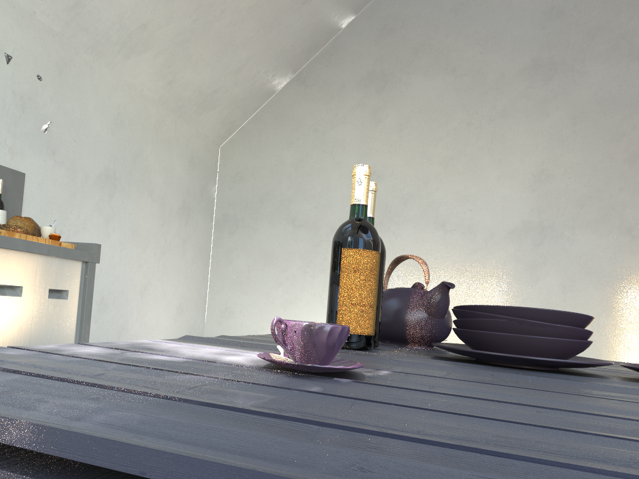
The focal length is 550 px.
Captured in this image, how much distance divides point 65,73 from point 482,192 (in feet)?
10.6

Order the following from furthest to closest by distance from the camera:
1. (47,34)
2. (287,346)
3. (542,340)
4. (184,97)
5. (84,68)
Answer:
(184,97) → (84,68) → (47,34) → (542,340) → (287,346)

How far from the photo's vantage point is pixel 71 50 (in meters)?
3.30

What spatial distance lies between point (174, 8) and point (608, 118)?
3276 millimetres

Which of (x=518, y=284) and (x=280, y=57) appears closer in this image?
(x=518, y=284)

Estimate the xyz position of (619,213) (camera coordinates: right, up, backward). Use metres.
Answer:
(2.20, 0.18, -4.39)

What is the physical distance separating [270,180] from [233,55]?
1180 millimetres

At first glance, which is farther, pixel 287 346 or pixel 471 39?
pixel 471 39

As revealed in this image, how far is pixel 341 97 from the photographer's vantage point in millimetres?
5084

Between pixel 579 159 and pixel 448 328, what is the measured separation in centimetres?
368

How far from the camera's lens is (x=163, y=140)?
435 cm

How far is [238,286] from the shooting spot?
5.08 m

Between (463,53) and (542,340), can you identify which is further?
(463,53)

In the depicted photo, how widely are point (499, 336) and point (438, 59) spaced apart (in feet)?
14.3

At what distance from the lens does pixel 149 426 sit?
27cm

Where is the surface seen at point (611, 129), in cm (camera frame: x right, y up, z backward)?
(218, 81, -449)

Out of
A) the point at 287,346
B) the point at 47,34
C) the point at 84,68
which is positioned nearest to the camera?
the point at 287,346

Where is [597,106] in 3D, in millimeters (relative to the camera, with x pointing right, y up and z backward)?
(2093, 992, -4541)

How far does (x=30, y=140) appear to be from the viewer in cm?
297

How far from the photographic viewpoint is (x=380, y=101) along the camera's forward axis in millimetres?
4988

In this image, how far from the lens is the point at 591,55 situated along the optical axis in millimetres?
4604

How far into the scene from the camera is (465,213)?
4.66 metres

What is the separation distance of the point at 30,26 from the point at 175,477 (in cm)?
341
